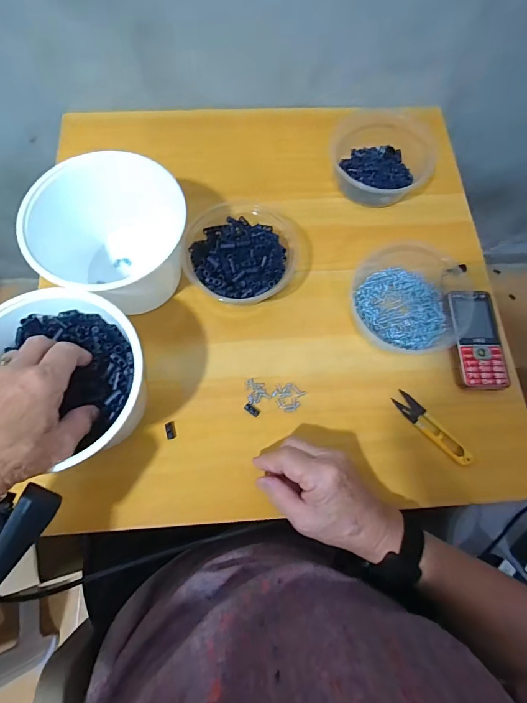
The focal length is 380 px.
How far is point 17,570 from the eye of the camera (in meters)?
0.616

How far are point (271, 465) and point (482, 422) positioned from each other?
0.263 m

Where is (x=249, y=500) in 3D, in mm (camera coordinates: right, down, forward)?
(-15, 165, 417)

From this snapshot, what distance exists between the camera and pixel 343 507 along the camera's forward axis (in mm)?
348

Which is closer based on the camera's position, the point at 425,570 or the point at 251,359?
the point at 425,570

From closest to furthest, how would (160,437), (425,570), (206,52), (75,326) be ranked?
(425,570), (75,326), (160,437), (206,52)

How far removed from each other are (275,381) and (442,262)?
277mm

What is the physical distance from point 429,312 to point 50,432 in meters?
0.433

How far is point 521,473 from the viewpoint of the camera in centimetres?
43.2

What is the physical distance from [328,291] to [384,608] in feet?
1.128

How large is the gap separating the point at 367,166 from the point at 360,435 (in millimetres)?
391

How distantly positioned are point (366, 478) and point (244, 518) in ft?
0.475

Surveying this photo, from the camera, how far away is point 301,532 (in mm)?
358

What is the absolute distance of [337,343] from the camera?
0.473 m

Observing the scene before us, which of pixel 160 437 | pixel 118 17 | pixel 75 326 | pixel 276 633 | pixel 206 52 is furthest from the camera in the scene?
pixel 206 52

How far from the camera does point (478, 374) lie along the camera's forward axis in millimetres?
448

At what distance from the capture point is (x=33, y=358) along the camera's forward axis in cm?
32.5

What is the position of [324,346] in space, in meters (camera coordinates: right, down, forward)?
(0.077, -0.007, 0.473)

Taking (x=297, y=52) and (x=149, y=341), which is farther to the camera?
(x=297, y=52)

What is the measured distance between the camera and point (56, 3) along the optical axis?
1.523 ft

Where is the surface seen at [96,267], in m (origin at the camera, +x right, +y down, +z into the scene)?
(-0.220, -0.110, 0.497)

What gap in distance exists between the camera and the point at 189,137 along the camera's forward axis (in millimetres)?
591

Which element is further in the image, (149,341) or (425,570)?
(149,341)
